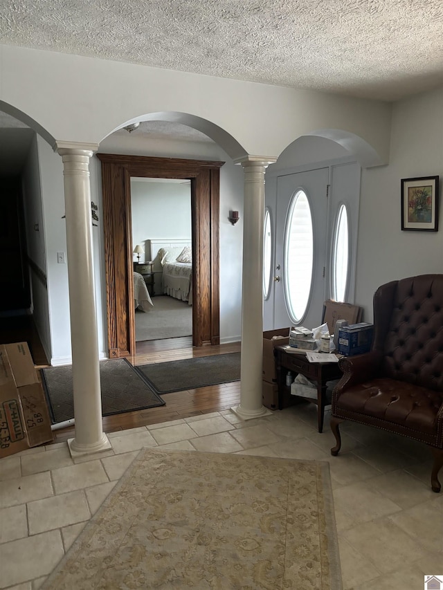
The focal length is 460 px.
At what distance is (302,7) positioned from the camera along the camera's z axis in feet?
6.91

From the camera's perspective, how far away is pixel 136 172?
522 centimetres

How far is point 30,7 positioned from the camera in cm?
210

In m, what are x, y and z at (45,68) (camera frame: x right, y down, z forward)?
(-1.03, -1.32, 2.66)

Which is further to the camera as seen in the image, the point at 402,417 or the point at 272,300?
the point at 272,300

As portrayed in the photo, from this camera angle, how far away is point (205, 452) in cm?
309

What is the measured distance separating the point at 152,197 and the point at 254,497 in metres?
7.98

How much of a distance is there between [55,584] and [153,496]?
0.71m

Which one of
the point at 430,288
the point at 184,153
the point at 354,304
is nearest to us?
the point at 430,288

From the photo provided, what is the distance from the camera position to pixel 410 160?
3.62m

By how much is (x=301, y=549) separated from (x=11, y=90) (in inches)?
113

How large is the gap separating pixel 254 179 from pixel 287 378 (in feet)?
5.30

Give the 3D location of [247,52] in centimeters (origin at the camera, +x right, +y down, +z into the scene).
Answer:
(15, -142, 266)

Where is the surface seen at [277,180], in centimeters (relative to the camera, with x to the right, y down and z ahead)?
(65, -134, 529)

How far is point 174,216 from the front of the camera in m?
10.0

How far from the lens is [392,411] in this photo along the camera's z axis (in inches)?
108

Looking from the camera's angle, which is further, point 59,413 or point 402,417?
point 59,413

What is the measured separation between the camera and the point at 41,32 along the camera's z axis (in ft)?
7.81

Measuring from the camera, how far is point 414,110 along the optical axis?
3566 millimetres

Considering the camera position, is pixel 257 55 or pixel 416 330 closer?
pixel 257 55

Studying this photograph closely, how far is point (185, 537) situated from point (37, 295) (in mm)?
5181

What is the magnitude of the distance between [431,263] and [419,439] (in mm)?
1431

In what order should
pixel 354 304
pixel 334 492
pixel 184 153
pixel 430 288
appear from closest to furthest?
pixel 334 492, pixel 430 288, pixel 354 304, pixel 184 153
